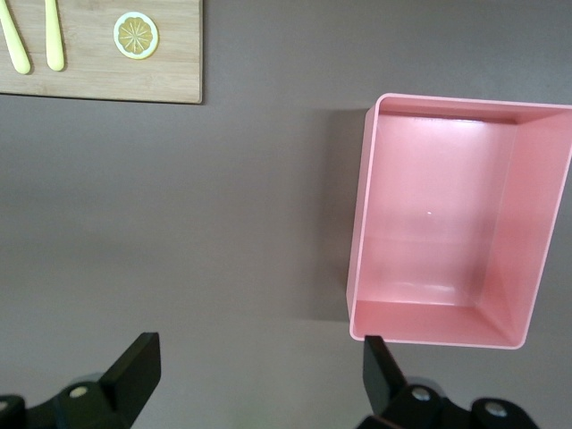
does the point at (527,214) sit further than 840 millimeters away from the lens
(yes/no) No
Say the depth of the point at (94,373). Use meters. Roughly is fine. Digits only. 0.61
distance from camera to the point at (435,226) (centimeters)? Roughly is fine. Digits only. 54
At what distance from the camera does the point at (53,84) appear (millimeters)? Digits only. 490
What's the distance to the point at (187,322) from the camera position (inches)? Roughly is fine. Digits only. 23
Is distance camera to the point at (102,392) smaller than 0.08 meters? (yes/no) No
